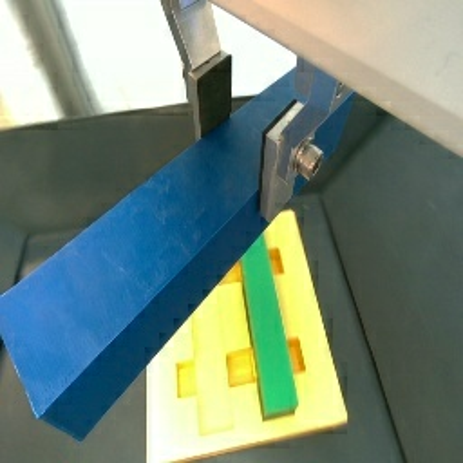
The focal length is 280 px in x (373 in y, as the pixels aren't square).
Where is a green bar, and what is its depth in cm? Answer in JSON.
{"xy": [277, 387], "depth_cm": 31.1}
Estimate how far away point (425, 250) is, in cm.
37.0
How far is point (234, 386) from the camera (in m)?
0.36
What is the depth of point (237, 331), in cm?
36.6
